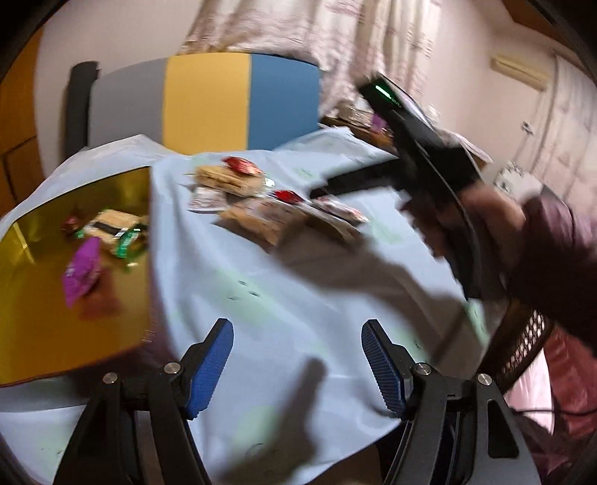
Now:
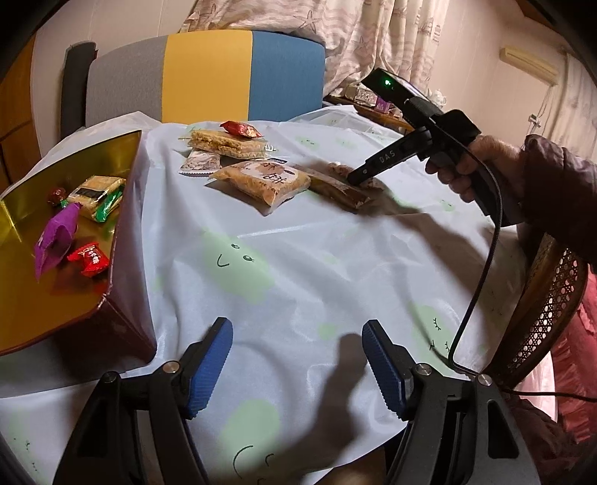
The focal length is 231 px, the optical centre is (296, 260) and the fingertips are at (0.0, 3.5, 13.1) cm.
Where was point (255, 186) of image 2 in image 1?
[258, 226]
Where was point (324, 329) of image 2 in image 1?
[318, 351]
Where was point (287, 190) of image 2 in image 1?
[286, 230]
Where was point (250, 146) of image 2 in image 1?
[251, 183]
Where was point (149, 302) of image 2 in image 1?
[171, 331]
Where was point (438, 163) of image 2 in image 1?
[416, 202]
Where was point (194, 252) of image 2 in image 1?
[207, 287]
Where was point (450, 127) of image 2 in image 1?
[443, 165]
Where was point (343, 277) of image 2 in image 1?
[333, 308]
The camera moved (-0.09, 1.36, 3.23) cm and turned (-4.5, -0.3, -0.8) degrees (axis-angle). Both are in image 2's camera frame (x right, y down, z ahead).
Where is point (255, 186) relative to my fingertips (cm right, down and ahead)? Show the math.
Match in image 1: (258, 226)
Lens distortion: too large to triangulate
Estimated depth ~ 20.1 cm
Right of the camera ~ -3.8 cm
Down from the camera ~ -6.8 cm
Offset = (right, down, depth) - fingertips = (-3.8, -6.8, 20.1) - (0.0, 3.5, 13.1) = (-3.8, -10.3, 7.0) cm
Between the fingers? no
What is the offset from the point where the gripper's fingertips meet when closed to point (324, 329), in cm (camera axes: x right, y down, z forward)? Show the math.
Match in image 1: (318, 351)
Lens distortion: small
Without the rotation = (318, 351) rotated by (4.5, 0.3, 0.8) degrees = (317, 331)
Disparity in x = 317 - 324 = -7 px, too small to triangulate
Estimated depth ~ 13.5 cm
Right of the camera ~ 1.7 cm
Down from the camera ~ 4.2 cm
Offset = (right, down, depth) - fingertips = (1.7, 4.2, 13.5) - (0.0, 3.5, 13.1) = (1.7, 0.7, 0.4) cm
Between the fingers? yes
